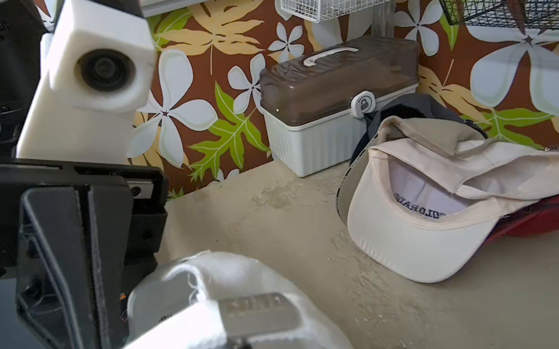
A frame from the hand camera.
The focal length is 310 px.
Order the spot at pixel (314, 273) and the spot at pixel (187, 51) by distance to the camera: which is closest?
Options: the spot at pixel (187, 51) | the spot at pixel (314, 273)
the spot at pixel (314, 273)
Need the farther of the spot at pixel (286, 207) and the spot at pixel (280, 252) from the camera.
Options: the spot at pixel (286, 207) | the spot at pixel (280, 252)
the spot at pixel (286, 207)
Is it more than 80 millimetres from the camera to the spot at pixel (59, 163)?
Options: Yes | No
Yes
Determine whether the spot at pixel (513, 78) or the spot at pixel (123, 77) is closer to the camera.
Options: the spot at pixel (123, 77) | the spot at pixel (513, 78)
the spot at pixel (123, 77)
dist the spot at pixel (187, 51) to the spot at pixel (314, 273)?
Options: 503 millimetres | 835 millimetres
503 millimetres
